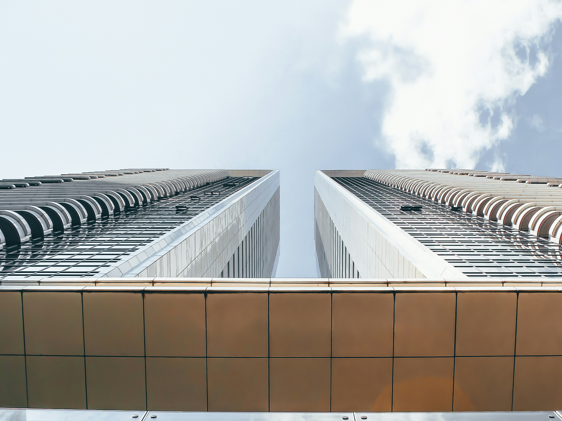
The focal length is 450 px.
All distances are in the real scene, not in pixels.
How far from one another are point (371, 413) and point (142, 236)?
25.3 m

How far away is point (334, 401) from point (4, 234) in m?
23.5

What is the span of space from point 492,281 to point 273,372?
7.10m

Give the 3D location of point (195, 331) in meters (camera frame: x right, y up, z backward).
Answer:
(-2.35, -3.33, -12.46)

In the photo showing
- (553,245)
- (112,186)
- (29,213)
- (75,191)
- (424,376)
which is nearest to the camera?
(424,376)

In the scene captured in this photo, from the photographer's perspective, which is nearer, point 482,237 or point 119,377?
point 119,377

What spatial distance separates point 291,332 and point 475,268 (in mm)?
11853

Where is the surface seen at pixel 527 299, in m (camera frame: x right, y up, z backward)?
(6.79, -2.45, -11.99)

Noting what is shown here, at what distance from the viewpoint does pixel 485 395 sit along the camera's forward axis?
12.0m

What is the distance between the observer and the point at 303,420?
720 centimetres

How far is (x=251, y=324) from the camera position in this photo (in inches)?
486

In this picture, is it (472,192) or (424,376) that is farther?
(472,192)

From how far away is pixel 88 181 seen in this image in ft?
207

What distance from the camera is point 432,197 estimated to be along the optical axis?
5926 centimetres

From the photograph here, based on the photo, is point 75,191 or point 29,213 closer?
point 29,213

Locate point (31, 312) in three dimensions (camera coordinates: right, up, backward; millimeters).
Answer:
(-6853, -2811, -12701)

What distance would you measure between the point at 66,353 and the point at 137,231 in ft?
67.2

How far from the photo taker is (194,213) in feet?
142

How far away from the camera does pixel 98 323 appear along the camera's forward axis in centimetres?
1263

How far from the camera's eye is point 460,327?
12081 millimetres

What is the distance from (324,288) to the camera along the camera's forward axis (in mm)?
12471

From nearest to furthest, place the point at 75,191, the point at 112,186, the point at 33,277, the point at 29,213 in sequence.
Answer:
the point at 33,277 < the point at 29,213 < the point at 75,191 < the point at 112,186

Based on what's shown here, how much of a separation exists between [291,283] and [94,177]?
70104 millimetres
